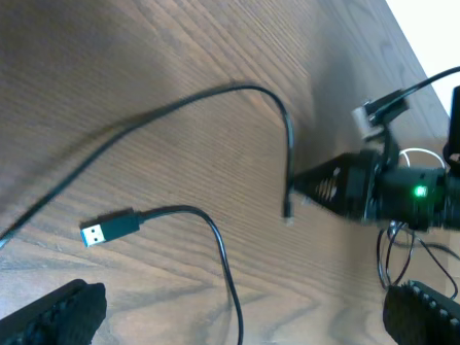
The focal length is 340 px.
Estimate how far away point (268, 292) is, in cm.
36.4
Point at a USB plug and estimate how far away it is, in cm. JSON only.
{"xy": [115, 223], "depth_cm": 24.0}
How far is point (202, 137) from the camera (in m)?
0.298
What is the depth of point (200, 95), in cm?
29.5
